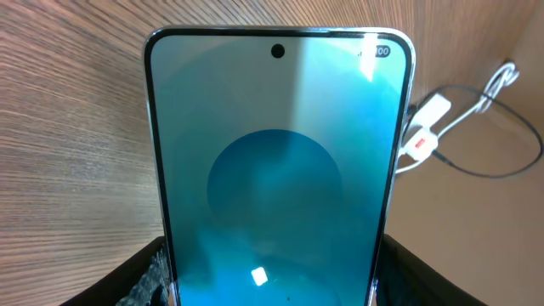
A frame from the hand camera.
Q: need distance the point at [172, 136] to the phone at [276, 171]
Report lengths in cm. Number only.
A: 3.0
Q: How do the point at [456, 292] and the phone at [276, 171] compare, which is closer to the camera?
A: point at [456, 292]
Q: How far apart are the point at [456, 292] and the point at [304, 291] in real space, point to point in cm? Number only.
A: 4.7
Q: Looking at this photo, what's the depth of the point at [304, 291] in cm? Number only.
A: 9.2
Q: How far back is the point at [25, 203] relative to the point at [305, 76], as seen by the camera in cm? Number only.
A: 7.3
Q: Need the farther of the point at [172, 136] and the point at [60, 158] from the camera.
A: point at [60, 158]
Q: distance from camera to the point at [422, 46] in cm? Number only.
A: 29.0
